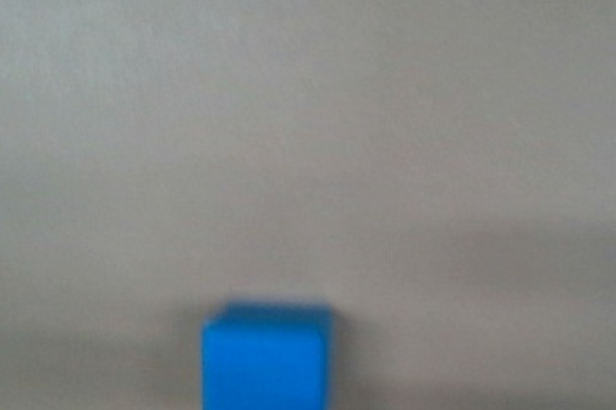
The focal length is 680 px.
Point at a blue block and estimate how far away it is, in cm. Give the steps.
Position in the image: (264, 351)
Edges: (203, 370), (328, 375)
Apparent span = sqrt((328 - 203)^2 + (375 - 370)^2) = 125 px
Actual span: about 5.1 cm
Depth = focal length * actual span / apparent span = 680 * 5.1 / 125 = 27.7 cm
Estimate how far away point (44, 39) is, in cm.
29.8
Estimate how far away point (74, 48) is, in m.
0.298
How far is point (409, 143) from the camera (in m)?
0.300
